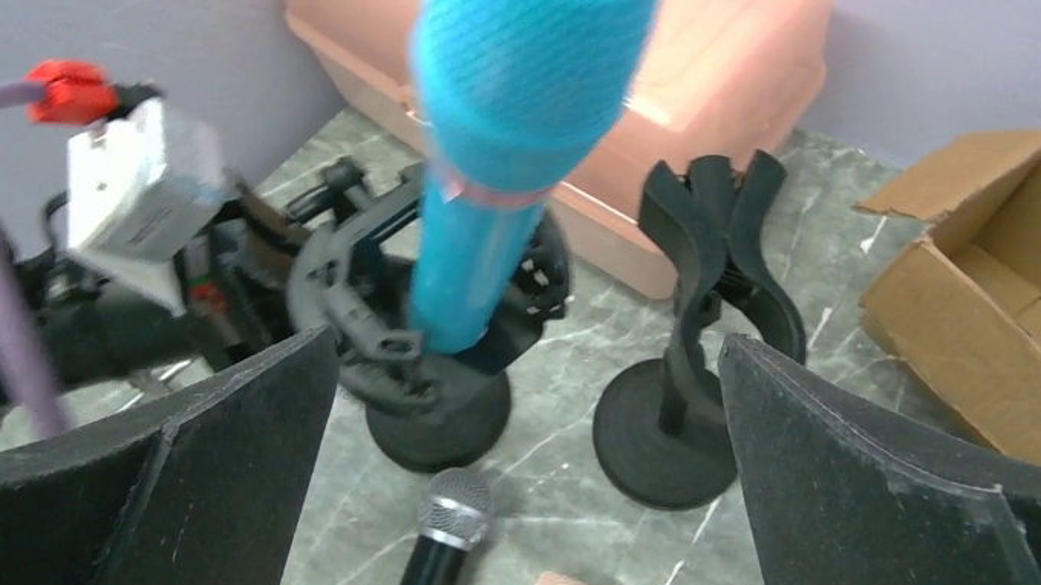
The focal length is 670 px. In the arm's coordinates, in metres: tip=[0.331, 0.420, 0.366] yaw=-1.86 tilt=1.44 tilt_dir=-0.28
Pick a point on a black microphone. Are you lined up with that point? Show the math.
Black microphone: pixel (455, 510)
Where the gripper would land if lowered vertically: (610, 571)
Error right in the image ≈ -0.096 m
Error up in the image ≈ 0.030 m
Image right, in the arm's axes = (cos(yaw), sin(yaw)) = (cos(-1.86), sin(-1.86)) = (-0.285, -0.958)
Image up, in the arm's axes = (-sin(yaw), cos(yaw)) = (0.958, -0.285)
Move = error right * image right + error up * image up = -0.096 * (-0.285, -0.958) + 0.030 * (0.958, -0.285) = (0.056, 0.083) m
New position = tip + move = (0.331, 0.420) + (0.056, 0.083) = (0.387, 0.503) m
Distance to move = sqrt(0.056^2 + 0.083^2) = 0.100 m
Lined up (within 0.02 m)? 0.100 >= 0.02, so no
